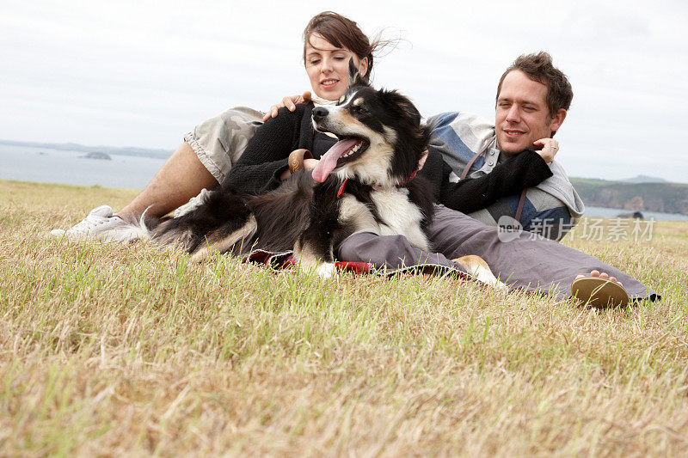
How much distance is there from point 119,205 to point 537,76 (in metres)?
8.49

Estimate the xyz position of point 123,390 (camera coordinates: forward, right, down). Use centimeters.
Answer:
(144, -62, 45)

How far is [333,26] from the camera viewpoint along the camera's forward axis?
16.3 feet

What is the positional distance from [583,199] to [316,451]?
457cm

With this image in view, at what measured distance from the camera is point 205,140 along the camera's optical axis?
512 cm

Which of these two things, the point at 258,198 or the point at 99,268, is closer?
the point at 99,268

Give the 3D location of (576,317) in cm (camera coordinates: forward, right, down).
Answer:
(273, 124, 47)

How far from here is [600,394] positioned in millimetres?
1719

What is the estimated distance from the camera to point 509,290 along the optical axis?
3.43 metres

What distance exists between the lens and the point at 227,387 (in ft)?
4.97

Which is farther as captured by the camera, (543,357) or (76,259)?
(76,259)

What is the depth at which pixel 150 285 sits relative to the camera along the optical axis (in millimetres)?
2588

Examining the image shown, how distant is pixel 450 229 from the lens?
171 inches

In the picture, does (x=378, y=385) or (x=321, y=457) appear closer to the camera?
(x=321, y=457)

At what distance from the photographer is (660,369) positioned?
2.13 metres

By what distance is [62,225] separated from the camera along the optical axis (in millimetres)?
5254

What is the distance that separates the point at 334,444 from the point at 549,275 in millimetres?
2795

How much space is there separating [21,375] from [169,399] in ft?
1.43

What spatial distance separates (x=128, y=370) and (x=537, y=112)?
4294 mm

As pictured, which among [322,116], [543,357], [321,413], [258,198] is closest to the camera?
[321,413]

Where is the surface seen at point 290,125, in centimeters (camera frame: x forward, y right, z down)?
(485, -51, -99)

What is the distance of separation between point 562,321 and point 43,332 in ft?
7.63

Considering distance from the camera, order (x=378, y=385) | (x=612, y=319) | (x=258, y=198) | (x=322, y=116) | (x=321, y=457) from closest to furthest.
1. (x=321, y=457)
2. (x=378, y=385)
3. (x=612, y=319)
4. (x=322, y=116)
5. (x=258, y=198)
